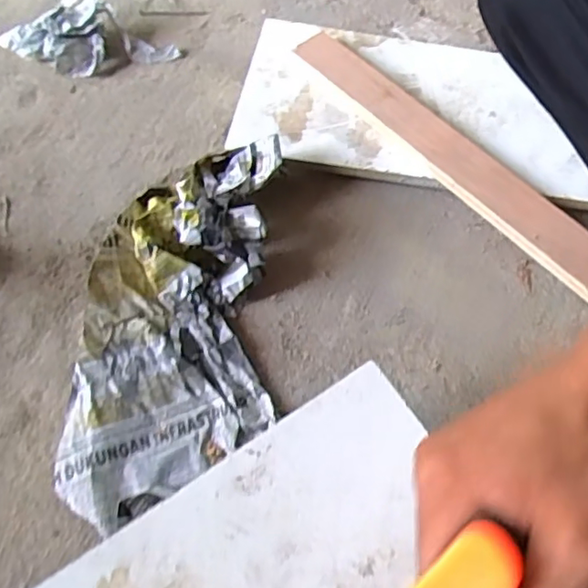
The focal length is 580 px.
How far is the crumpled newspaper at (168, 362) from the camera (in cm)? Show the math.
Edges: (206, 156), (140, 515)
Real span ≈ 32.5 cm
Span in pixels = √((206 − 140)² + (515 − 156)²) = 365 px
Distance from the camera = focal length × real span / span in pixels = 580 × 32.5 / 365 = 51.6 cm
